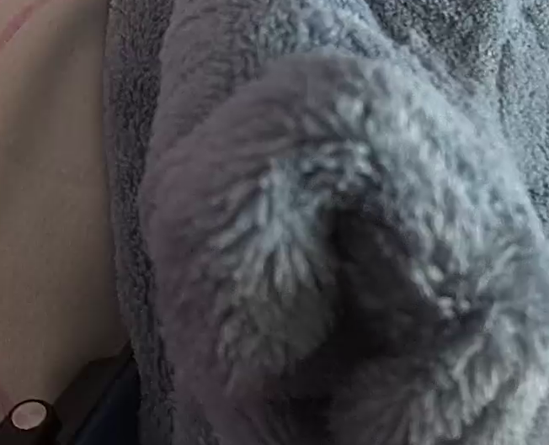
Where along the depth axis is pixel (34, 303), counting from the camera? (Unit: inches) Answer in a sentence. Pixel (34, 303) is at a depth of 3.7 in.
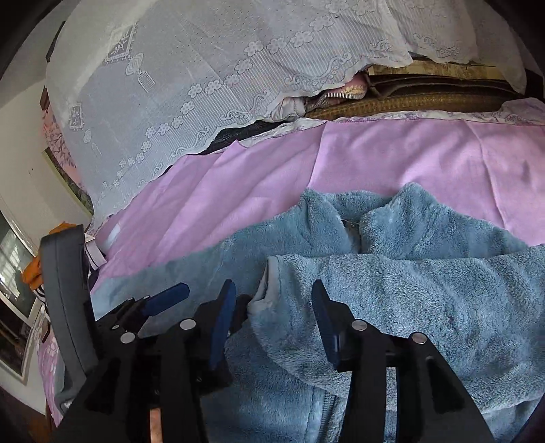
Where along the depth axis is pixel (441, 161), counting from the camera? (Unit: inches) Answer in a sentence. Pixel (441, 161) is at a depth of 7.6 in.
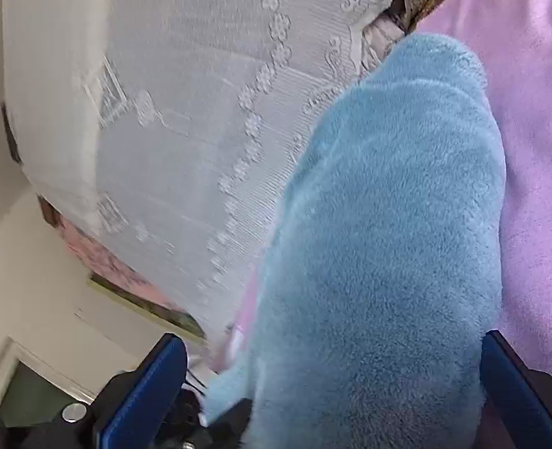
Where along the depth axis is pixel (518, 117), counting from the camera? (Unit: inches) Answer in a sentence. Pixel (518, 117) is at a depth of 6.3 in.
